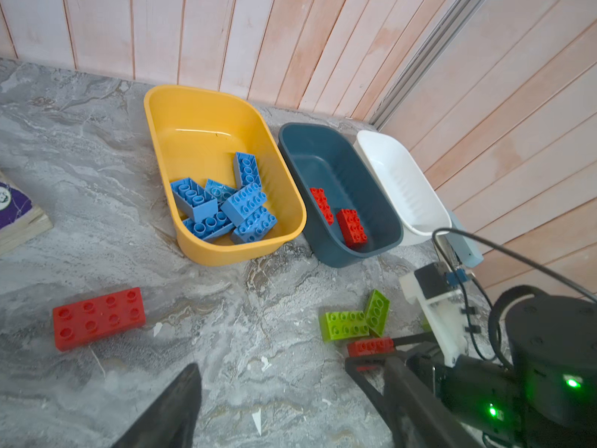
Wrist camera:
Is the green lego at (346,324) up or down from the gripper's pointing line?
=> In the end effector's frame, pointing straight at the green lego at (346,324) requires the gripper to move down.
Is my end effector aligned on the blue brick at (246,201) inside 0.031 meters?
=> No.
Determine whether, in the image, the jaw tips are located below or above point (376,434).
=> The jaw tips appear above point (376,434) in the image.
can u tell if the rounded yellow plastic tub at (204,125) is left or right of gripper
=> left
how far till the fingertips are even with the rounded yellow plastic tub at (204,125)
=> The rounded yellow plastic tub at (204,125) is 37.0 centimeters ahead.
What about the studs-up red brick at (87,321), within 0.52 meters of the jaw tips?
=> Yes.
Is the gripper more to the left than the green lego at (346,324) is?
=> Yes.
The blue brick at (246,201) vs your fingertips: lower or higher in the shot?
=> In the shot, the blue brick at (246,201) appears higher than the fingertips.
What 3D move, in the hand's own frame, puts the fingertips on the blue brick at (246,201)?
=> Using the gripper's own axes, the move from the fingertips to the blue brick at (246,201) is 5.7 centimeters to the left, 2.8 centimeters down and 24.8 centimeters forward.
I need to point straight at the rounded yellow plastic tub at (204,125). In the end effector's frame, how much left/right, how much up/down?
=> The in-plane displacement from the gripper axis to the rounded yellow plastic tub at (204,125) amounts to 13.7 centimeters to the left and 4.8 centimeters up.
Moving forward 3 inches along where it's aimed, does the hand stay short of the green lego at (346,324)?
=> Yes.
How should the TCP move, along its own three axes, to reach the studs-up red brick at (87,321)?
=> The fingertips will meet the studs-up red brick at (87,321) after a gripper-frame move of 17.3 centimeters to the left, 7.3 centimeters down and 10.0 centimeters forward.
